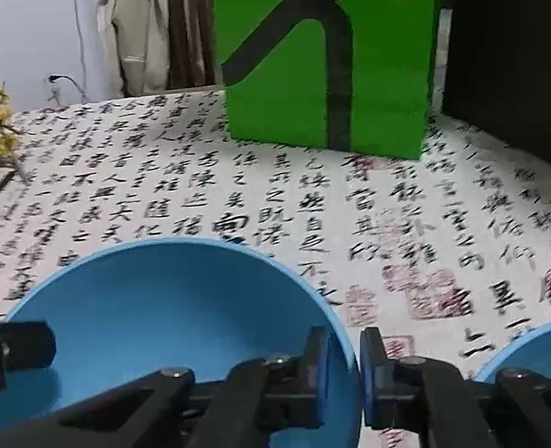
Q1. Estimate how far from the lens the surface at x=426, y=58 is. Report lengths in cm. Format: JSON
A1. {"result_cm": 32.2}

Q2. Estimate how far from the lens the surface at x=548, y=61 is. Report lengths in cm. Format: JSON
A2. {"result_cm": 31.8}

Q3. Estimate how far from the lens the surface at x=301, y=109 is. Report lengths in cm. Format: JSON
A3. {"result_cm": 39.0}

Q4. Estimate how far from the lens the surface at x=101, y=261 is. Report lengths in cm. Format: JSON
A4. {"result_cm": 19.4}

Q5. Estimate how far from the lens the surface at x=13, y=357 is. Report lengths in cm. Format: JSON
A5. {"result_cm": 14.6}

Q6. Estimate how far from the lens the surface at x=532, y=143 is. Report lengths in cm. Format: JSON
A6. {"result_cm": 36.9}

